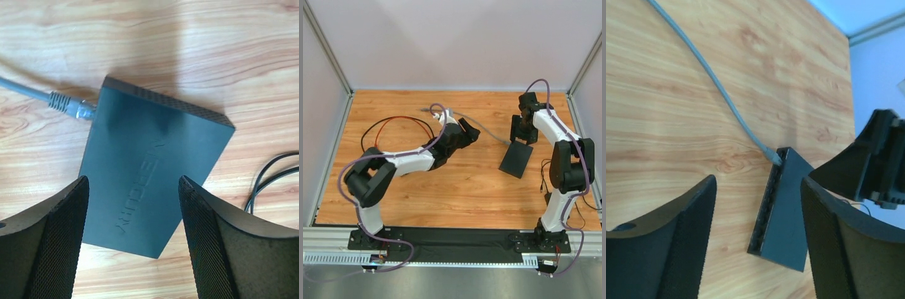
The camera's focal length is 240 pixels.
(1) What's the camera's distance to the plug at pixel (x=79, y=109), in centimetres? Roughly is fine. Answer in a sentence.
Solution: The plug at pixel (x=79, y=109) has a depth from the camera of 17 centimetres.
(2) Compare the depth of point (x=246, y=102) and point (x=239, y=252). Which is farther? Answer in a sentence.
Solution: Of the two, point (x=246, y=102) and point (x=239, y=252), the farther is point (x=246, y=102).
(3) At what distance from the camera does point (x=238, y=79) appear, in centimetres? Roughly is fine. Answer in a sentence.
Solution: In camera coordinates, point (x=238, y=79) has a depth of 18 centimetres.
(4) Of the two, point (x=157, y=93) and point (x=298, y=133), which one is farther back? Answer in a sentence.
Solution: As for point (x=157, y=93) and point (x=298, y=133), the farther away is point (x=298, y=133).
